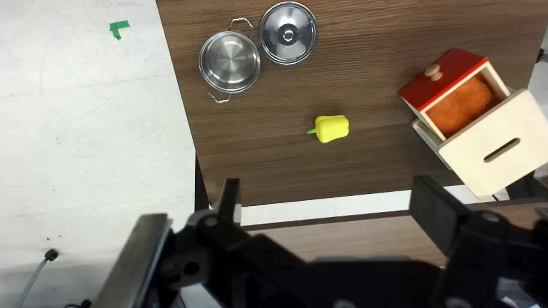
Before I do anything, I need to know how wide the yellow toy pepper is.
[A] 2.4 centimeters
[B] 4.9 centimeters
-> [B]
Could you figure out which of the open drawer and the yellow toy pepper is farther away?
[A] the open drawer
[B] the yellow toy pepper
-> [B]
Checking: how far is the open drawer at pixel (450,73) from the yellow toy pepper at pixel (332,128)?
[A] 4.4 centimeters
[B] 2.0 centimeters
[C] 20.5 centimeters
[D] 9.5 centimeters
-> [C]
